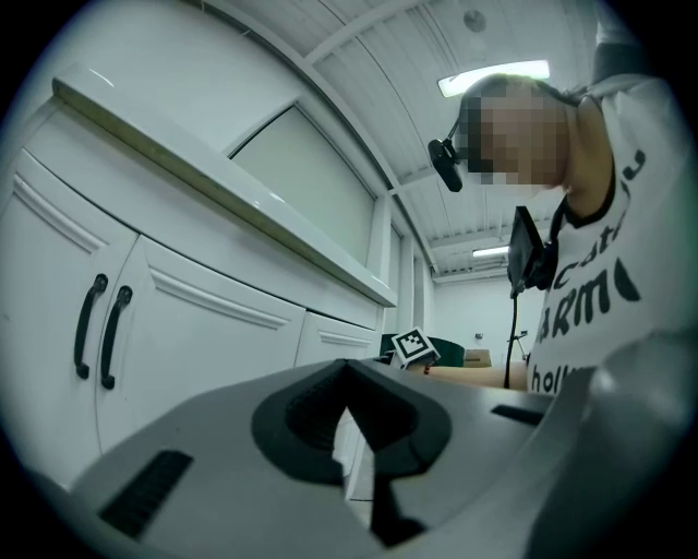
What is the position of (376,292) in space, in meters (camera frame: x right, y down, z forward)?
(0.085, 0.036, 0.482)

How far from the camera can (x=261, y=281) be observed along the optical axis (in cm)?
25.1

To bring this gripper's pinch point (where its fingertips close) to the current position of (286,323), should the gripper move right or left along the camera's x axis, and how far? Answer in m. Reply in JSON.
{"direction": "left", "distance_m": 0.119}

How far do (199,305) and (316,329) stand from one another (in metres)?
0.22

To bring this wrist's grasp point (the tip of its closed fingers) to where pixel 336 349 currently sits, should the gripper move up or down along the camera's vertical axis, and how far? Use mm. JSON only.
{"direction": "down", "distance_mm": 113}

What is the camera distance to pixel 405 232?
9.144ft

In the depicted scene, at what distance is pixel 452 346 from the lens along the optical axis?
30.63 inches

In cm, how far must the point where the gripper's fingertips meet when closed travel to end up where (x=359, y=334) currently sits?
35.2

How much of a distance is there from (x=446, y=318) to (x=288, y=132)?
457.3 cm

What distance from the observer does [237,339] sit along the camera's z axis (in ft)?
0.69

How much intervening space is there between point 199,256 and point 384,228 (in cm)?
194.8

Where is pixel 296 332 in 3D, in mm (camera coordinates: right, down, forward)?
(-98, 99, 293)

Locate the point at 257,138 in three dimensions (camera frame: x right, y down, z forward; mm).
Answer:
(-642, -1010, 862)

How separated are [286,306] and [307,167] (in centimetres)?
141.4

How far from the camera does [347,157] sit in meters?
1.69

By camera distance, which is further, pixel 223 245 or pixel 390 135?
pixel 390 135

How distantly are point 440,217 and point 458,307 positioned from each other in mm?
2361

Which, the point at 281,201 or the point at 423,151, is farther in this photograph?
the point at 423,151

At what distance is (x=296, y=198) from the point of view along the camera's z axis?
1.13 metres

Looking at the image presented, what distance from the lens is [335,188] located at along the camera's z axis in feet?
4.98

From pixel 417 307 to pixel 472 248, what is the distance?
1.82 m

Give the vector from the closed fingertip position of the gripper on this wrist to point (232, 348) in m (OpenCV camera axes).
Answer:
(-0.178, 0.048, 0.093)

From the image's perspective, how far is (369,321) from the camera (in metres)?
0.51

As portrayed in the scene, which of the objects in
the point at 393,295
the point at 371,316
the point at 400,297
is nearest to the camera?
the point at 371,316

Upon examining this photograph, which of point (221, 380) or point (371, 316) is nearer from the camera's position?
point (221, 380)

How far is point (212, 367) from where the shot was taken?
174 mm

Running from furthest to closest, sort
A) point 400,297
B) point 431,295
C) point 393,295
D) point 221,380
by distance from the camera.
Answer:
point 431,295 → point 400,297 → point 393,295 → point 221,380
